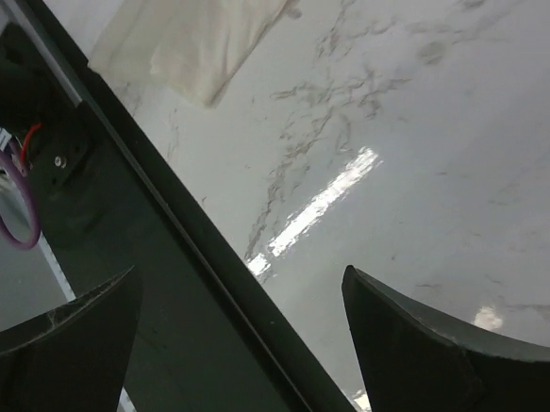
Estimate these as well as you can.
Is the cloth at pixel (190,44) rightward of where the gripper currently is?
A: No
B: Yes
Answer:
A
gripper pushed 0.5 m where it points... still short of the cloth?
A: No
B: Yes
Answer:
A
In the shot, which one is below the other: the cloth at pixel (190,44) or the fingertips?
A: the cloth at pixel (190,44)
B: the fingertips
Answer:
B
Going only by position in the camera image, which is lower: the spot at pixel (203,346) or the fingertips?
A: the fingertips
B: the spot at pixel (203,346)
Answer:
B
